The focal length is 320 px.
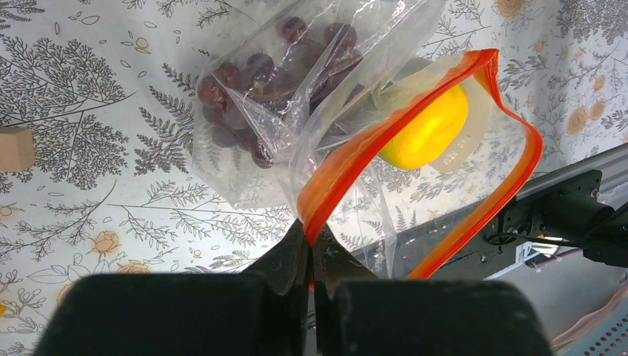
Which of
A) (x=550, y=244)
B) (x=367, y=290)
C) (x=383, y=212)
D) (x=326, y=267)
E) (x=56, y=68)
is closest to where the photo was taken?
(x=367, y=290)

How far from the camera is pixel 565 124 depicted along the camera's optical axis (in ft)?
1.406

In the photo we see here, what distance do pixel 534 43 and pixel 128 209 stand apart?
457 millimetres

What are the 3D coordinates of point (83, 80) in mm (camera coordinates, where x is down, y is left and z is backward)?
(-71, 164, -222)

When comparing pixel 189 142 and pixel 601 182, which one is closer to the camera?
pixel 189 142

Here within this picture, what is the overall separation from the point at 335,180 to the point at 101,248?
0.241 metres

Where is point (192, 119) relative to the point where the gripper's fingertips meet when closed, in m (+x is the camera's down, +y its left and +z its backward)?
(-0.069, 0.097, -0.107)

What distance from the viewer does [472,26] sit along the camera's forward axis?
1.066ft

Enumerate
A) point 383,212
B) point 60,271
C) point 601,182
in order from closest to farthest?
point 60,271 < point 383,212 < point 601,182

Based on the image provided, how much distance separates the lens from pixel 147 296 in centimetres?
3.3

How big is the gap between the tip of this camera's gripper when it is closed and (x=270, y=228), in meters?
0.171

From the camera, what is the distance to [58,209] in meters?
0.241

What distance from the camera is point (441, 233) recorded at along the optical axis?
1.328 feet

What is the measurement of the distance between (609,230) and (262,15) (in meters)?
0.450

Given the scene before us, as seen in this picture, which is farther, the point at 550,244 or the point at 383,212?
the point at 550,244

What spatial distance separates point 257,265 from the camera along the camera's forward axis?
0.086m

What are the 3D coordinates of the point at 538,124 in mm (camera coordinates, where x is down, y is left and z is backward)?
(-73, -288, -408)

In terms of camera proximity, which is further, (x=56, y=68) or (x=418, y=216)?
(x=418, y=216)

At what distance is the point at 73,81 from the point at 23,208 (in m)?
0.102

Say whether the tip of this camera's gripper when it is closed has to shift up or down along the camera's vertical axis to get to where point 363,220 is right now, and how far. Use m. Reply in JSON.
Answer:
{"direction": "down", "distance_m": 0.024}

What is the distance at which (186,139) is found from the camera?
25.9cm

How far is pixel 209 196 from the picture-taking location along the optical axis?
0.281 metres

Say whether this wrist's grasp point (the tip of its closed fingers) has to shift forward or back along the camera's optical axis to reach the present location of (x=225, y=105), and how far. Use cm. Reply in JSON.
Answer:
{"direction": "forward", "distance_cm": 10.7}

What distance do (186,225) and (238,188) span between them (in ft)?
0.183

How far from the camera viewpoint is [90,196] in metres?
0.247

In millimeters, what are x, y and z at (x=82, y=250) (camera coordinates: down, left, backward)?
(56, 190, -256)

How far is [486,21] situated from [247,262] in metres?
0.349
